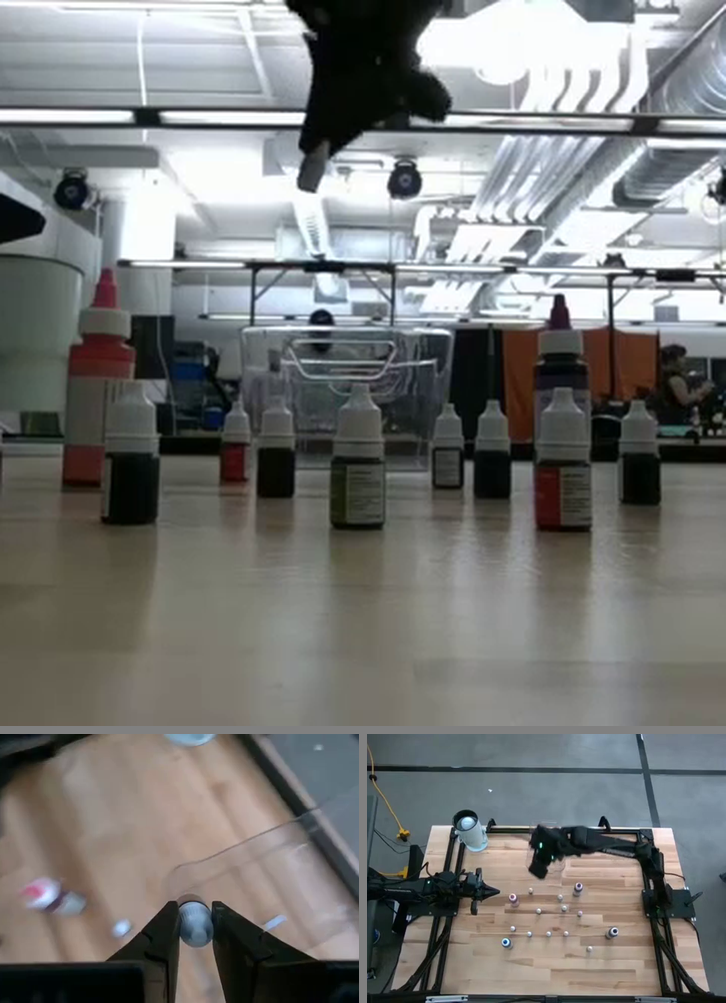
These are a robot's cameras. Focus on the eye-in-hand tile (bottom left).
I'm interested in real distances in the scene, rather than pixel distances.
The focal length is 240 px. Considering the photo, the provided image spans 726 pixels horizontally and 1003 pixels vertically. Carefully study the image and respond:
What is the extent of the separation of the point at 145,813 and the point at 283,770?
242 millimetres

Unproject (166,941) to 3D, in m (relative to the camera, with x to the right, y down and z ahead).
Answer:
(-0.004, 0.021, 0.068)

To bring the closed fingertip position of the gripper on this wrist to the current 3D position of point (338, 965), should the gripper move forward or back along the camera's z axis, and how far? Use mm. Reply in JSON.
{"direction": "back", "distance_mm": 74}

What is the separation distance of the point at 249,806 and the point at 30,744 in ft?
1.00

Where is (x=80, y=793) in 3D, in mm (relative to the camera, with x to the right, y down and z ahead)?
(-161, -122, 386)

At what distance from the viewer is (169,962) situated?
0.213 feet

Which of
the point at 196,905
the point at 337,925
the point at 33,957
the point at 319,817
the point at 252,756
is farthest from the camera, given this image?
the point at 252,756

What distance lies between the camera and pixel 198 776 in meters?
0.40

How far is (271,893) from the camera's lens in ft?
1.17

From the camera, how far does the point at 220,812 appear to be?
0.39 m

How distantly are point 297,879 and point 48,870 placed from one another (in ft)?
1.20

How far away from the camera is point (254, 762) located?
16.40 inches

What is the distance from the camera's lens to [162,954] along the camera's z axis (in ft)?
0.20

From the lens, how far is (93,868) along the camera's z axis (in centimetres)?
35.3

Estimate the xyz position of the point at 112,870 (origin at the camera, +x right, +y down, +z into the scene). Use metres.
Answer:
(-0.099, 0.004, 0.354)

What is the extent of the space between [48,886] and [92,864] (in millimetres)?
108

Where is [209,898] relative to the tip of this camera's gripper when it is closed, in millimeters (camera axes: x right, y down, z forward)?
(36, 24, 240)

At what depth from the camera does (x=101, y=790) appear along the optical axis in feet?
1.28

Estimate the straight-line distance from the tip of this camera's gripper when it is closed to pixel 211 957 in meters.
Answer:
0.24

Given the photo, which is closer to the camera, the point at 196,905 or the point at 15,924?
the point at 196,905

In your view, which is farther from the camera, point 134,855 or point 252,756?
point 252,756

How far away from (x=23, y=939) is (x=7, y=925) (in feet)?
0.10

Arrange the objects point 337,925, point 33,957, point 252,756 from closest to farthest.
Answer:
point 33,957
point 337,925
point 252,756

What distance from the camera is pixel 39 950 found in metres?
0.32

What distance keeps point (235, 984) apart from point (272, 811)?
36.7 cm

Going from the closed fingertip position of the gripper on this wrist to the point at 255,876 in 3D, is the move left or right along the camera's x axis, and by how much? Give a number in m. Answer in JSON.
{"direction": "right", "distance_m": 0.105}

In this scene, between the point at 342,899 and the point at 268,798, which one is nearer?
the point at 342,899
